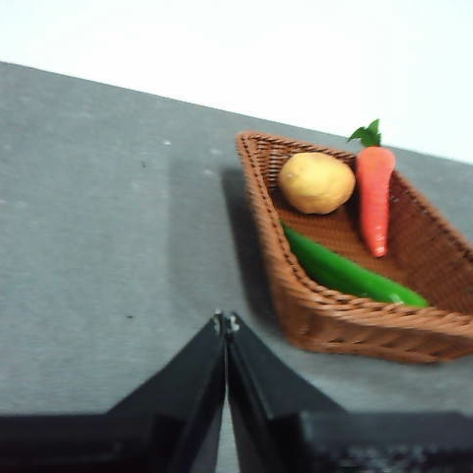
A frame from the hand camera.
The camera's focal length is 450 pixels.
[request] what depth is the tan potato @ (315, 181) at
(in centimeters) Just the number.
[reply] 43.7
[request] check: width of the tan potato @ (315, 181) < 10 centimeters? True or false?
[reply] true
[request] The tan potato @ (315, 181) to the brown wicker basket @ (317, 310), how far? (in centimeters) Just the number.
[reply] 20.3
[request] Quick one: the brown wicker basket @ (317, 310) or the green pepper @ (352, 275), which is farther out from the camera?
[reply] green pepper
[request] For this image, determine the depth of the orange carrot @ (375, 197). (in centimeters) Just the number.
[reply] 46.0
